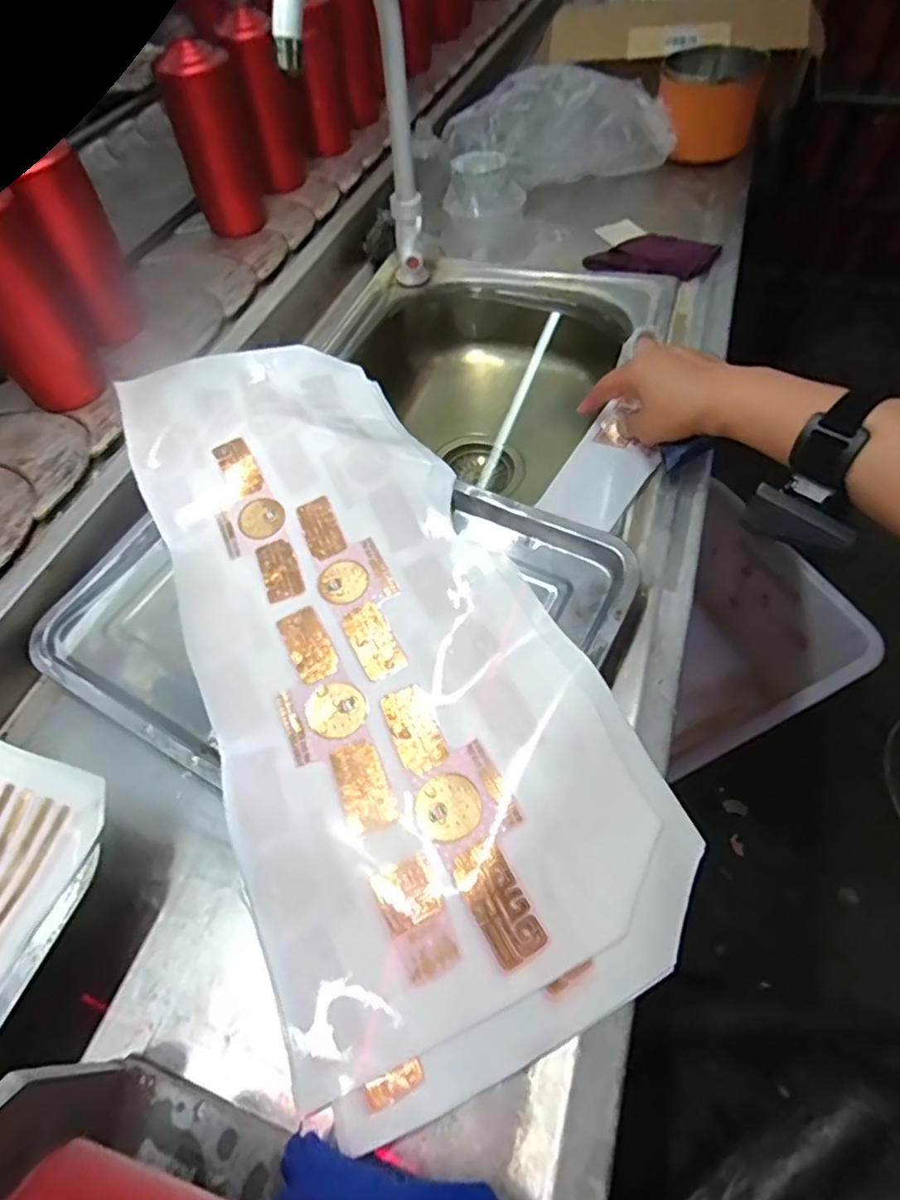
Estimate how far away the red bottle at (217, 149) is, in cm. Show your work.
Edges: (184, 37), (242, 237)
Physical span ≈ 25.5 cm
Apparent span = √((242 - 184)² + (237 - 37)²) = 208 px
Focal length ≈ 610 px
Distance = focal length × physical span / apparent span = 610 × 25.5 / 208 = 74.8 cm
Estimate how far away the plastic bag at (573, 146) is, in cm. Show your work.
Edges: (443, 199), (672, 130)
Physical span ≈ 31.4 cm
Apparent span = √((672 - 443)² + (199 - 130)²) = 239 px
Distance = focal length × physical span / apparent span = 610 × 31.4 / 239 = 80.1 cm
